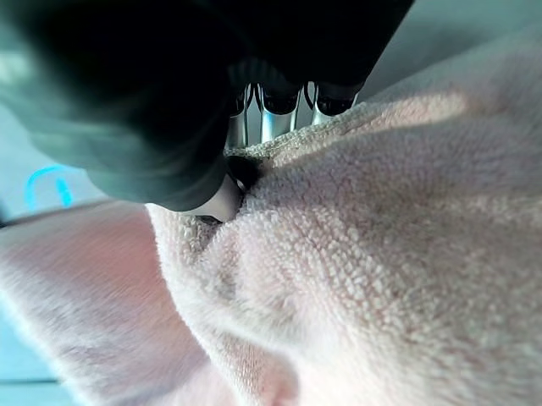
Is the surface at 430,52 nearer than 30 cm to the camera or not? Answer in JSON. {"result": true}
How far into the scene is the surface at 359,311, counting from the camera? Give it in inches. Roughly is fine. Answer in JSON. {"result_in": 4}
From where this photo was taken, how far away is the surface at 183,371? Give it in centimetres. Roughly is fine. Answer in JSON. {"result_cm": 11}
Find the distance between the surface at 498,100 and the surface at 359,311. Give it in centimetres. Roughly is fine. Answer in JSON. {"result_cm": 12}
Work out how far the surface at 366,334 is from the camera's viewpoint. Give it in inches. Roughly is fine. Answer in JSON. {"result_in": 4}
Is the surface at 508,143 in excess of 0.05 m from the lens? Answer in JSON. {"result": true}
